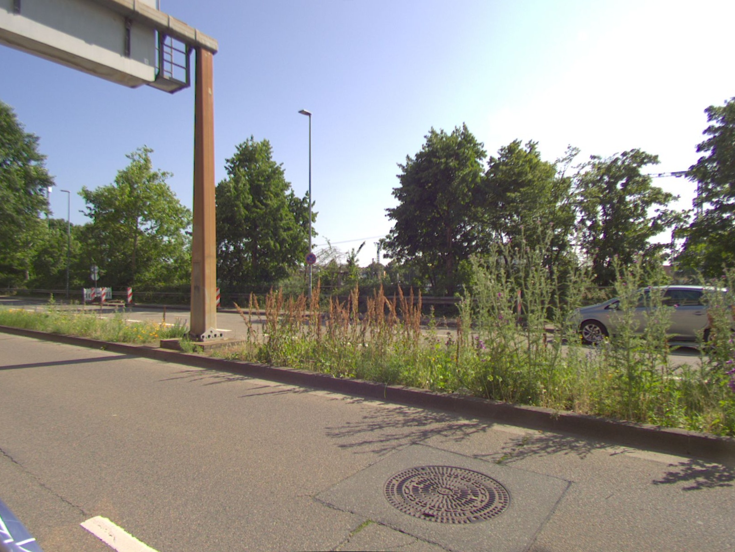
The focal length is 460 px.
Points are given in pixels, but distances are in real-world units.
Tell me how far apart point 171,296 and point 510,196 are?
25128mm

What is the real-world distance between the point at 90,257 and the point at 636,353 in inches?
2012

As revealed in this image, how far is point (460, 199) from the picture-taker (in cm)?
2008

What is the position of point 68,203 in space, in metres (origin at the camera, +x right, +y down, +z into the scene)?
(-28.74, -6.75, 43.03)

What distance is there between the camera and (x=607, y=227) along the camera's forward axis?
62.6 ft

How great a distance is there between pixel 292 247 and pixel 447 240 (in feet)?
31.6

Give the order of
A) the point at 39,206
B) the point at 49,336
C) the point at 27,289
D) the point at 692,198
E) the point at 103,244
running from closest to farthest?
the point at 49,336 → the point at 692,198 → the point at 39,206 → the point at 103,244 → the point at 27,289

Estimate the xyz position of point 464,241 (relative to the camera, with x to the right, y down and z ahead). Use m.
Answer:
(5.18, -1.81, 24.70)

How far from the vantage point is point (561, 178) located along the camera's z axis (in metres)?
22.4

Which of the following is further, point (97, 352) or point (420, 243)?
point (420, 243)

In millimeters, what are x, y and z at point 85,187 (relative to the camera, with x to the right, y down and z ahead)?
(-23010, -7014, 36595)

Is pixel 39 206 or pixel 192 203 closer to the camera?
pixel 192 203

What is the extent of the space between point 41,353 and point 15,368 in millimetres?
1615

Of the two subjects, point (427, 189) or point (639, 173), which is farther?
point (427, 189)

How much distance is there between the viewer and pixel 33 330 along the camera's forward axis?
12.2 metres

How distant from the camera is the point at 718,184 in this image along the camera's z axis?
56.5 feet

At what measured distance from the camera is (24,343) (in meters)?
10.6

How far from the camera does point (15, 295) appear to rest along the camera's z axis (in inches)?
1974

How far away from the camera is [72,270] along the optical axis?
150 ft

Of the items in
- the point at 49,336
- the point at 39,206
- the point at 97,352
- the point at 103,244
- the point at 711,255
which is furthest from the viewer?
the point at 103,244

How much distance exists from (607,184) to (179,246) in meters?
33.9

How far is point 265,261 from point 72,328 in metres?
23.9

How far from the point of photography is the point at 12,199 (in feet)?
81.3
